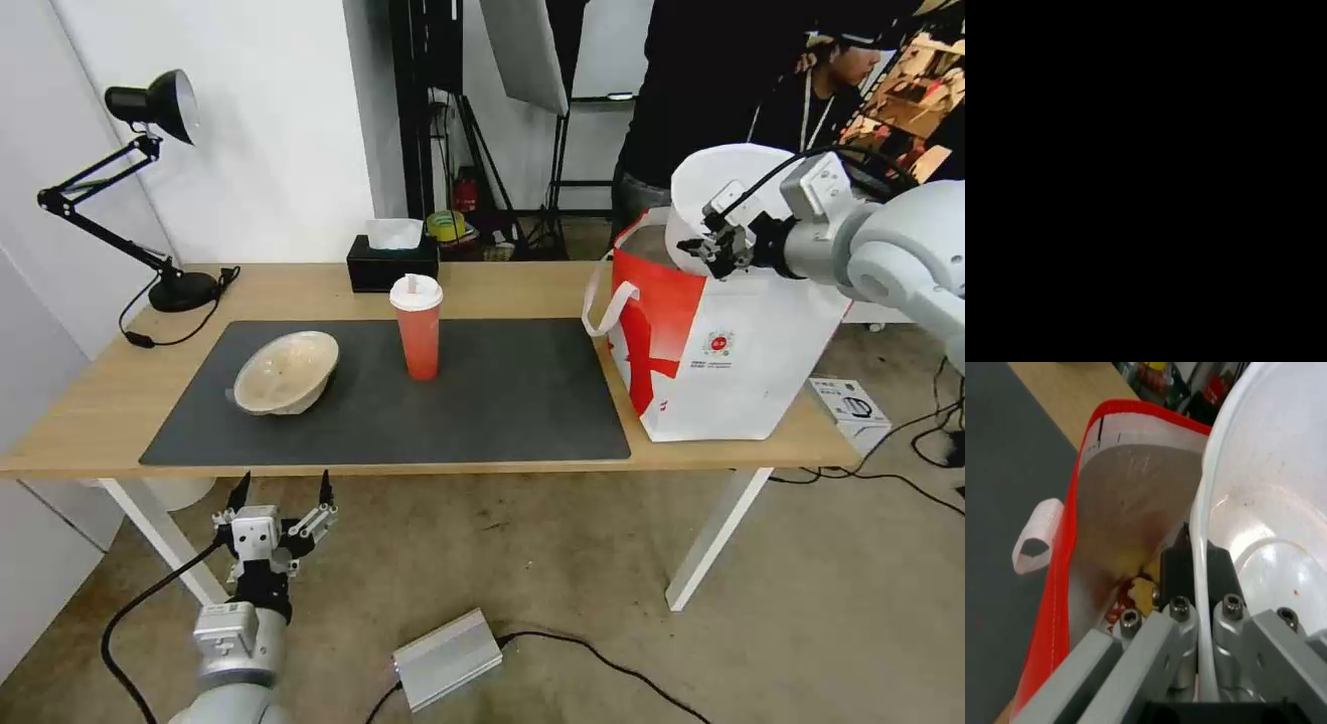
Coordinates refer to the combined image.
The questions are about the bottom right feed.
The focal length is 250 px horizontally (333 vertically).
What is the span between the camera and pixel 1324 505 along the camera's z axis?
193 mm

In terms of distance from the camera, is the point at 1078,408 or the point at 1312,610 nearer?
the point at 1312,610

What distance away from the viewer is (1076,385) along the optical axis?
57.7 centimetres

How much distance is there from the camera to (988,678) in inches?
12.65

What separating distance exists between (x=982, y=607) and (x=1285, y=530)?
0.373 meters

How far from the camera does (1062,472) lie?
1.539ft

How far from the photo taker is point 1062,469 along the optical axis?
47.1 centimetres

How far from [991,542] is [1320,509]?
1.360 ft

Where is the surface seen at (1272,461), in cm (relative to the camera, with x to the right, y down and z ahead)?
(10.2, -4.9, 18.7)

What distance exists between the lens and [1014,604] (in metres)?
0.363

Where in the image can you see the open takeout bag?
(1063, 574)

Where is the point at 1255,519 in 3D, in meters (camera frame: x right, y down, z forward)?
(0.090, -0.015, 0.194)

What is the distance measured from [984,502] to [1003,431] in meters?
0.110

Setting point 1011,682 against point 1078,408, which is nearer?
point 1011,682

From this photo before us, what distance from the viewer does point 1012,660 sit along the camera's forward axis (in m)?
0.337

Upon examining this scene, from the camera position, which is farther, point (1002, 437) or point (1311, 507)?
point (1002, 437)

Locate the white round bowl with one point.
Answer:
(1308,513)

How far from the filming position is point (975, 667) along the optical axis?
321mm

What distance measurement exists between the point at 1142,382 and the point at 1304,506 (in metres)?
0.861
